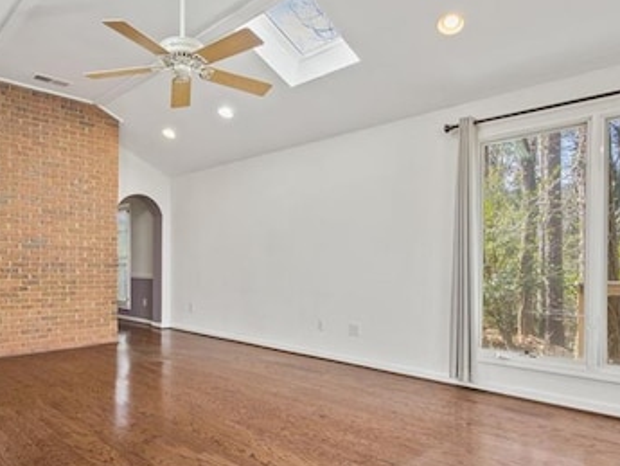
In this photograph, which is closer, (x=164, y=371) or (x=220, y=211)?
(x=164, y=371)

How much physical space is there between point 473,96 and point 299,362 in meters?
3.19

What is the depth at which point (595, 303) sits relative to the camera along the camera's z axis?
13.7ft

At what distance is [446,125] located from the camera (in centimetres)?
494

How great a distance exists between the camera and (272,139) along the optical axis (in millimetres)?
6193

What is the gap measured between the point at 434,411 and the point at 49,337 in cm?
440

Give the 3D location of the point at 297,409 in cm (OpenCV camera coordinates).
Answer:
(-12, 138, 382)

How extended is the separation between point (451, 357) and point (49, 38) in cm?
459

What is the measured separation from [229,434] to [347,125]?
3.55 metres

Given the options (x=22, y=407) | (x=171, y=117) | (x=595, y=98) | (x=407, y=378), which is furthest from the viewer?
(x=171, y=117)

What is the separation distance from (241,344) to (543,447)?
4.11 meters

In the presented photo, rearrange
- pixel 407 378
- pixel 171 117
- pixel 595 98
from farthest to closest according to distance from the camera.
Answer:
pixel 171 117 > pixel 407 378 > pixel 595 98

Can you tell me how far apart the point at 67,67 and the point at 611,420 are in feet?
18.6

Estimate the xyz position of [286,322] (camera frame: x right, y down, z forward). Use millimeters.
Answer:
(-327, 1149, 6251)

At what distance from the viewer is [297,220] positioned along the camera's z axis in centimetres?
619

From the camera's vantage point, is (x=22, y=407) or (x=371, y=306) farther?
(x=371, y=306)

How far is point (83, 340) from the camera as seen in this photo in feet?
19.4

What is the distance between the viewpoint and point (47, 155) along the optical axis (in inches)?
223

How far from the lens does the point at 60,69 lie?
4.96m

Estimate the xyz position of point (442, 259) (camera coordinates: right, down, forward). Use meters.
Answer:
(1.22, 0.27, 4.92)

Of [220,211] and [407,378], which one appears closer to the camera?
[407,378]

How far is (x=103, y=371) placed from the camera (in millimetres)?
4701

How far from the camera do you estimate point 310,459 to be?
9.31ft
